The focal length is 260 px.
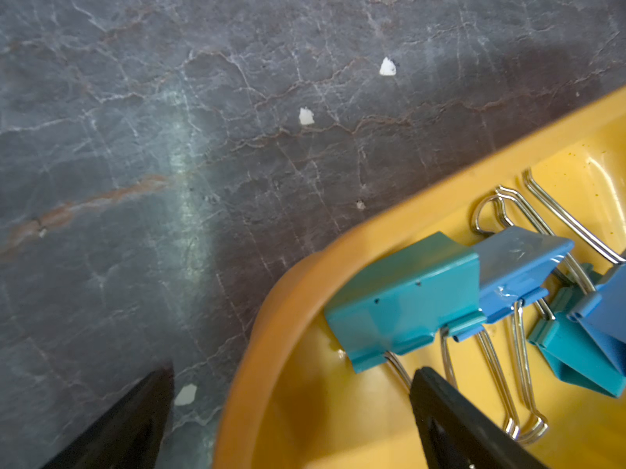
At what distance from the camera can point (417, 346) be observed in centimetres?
10.4

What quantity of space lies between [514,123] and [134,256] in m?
0.197

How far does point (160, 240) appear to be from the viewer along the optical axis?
95 mm

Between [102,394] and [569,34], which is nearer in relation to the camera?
[102,394]

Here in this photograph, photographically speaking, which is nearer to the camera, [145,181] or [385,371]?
[145,181]

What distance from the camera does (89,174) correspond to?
0.088 m

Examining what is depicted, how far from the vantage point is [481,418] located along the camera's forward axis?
7.3cm

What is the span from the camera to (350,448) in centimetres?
11.2

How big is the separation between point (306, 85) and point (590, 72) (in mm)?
183

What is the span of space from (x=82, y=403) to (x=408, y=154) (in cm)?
16.3

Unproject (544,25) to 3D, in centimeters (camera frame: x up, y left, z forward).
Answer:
(11.3, -13.3, 16.2)

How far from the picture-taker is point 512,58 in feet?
0.505

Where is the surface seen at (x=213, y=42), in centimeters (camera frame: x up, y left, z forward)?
(7.4, 4.1, 10.3)

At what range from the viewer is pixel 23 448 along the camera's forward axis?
0.080m

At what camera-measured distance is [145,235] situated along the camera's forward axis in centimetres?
9.4

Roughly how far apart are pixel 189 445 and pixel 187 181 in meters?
0.095

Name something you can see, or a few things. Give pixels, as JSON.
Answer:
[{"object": "storage box", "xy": [276, 308]}]

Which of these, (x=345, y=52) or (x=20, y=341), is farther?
(x=345, y=52)
